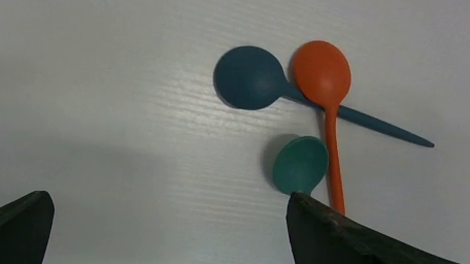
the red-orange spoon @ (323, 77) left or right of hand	right
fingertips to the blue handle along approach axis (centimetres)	12
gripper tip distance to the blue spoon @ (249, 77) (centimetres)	14
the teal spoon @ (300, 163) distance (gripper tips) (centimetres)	15
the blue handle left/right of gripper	right
